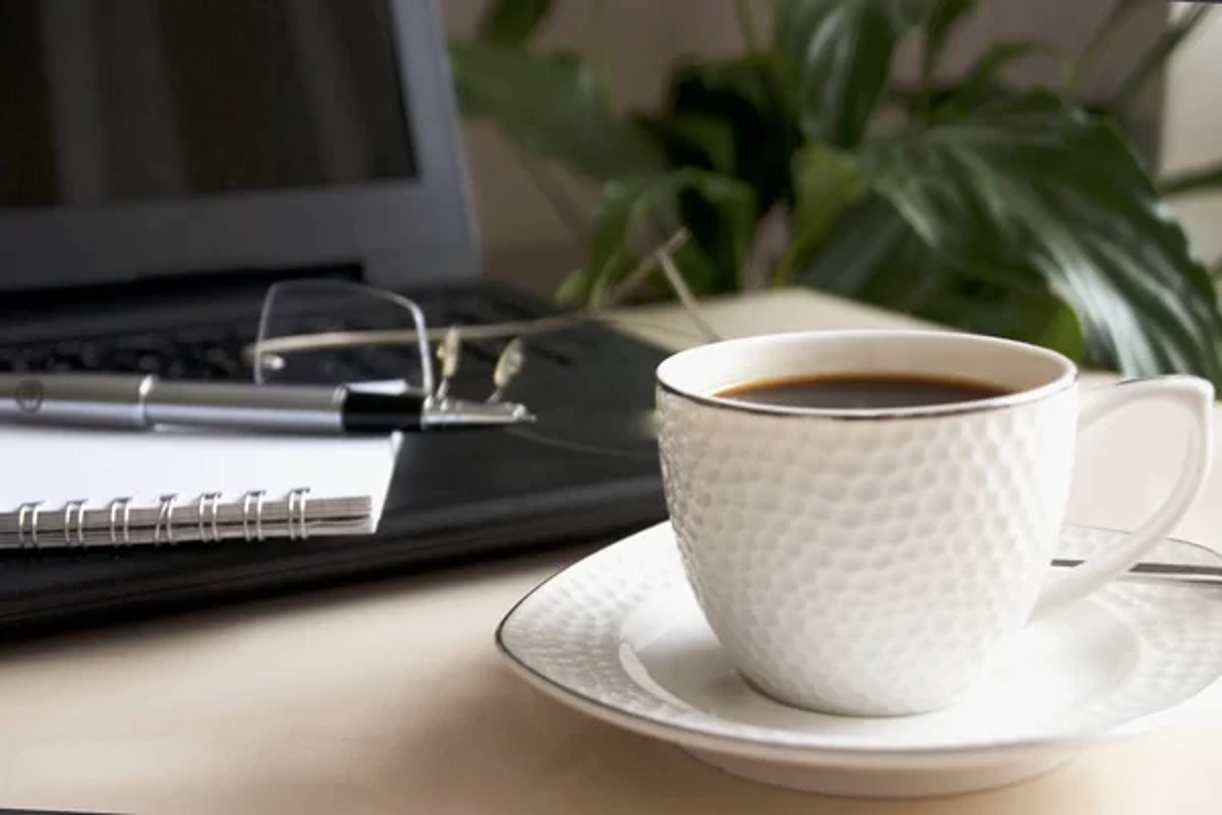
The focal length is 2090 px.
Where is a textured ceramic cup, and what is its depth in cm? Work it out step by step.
Pixel: (886, 508)
Endpoints: (679, 536), (1208, 463)
Apparent span = sqrt((1208 - 679)**2 + (536 - 463)**2) = 534 px
Actual span ~ 10.3 cm
Distance = focal length * actual span / apparent span = 2090 * 10.3 / 534 = 40.3 cm
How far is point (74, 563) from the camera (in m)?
0.470
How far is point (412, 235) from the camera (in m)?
0.764
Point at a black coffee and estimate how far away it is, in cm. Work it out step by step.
Pixel: (860, 392)
Endpoints: (717, 392), (1005, 392)
Apparent span = 1005 - 717 = 288 px
Actual span ~ 6.1 cm
Distance = focal length * actual span / apparent span = 2090 * 6.1 / 288 = 44.3 cm
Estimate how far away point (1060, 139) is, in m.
0.804
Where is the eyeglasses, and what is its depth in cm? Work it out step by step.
Pixel: (457, 351)
Endpoints: (257, 335), (717, 339)
Apparent span = sqrt((717 - 257)**2 + (339 - 335)**2) = 460 px
Actual span ~ 14.8 cm
Distance = focal length * actual span / apparent span = 2090 * 14.8 / 460 = 67.2 cm
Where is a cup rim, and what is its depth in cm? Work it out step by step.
Pixel: (874, 414)
Endpoints: (654, 377), (1078, 377)
Apparent span = 1078 - 654 = 424 px
Actual span ~ 8.3 cm
Distance = focal length * actual span / apparent span = 2090 * 8.3 / 424 = 40.9 cm
